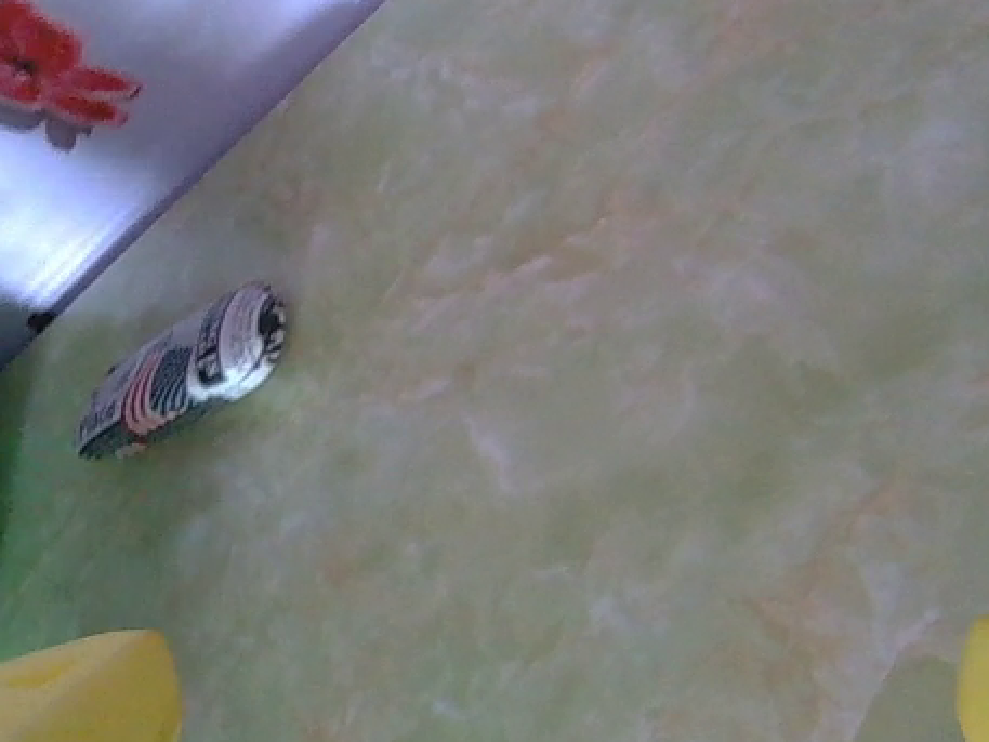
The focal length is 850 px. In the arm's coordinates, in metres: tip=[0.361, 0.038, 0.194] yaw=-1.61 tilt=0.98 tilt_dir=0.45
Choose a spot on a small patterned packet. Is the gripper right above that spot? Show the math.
Small patterned packet: at (182, 373)
Going straight down, the gripper lands at: (951, 665)
Offset right in the picture ≈ -0.322 m
Offset up in the picture ≈ 0.145 m
Picture right, in the arm's axes = (cos(yaw), sin(yaw)) = (cos(-1.61), sin(-1.61)) = (-0.039, -0.999)
Picture up, in the arm's axes = (-sin(yaw), cos(yaw)) = (0.999, -0.039)
Move = offset right · picture right + offset up · picture up = -0.322 · (-0.039, -0.999) + 0.145 · (0.999, -0.039) = (0.157, 0.316) m
Goal = tip + move = (0.361, 0.038) + (0.157, 0.316) = (0.518, 0.354) m
Distance to move = √(0.157² + 0.316²) = 0.353 m
Lined up (within 0.02 m)? 0.353 ≥ 0.02, so no
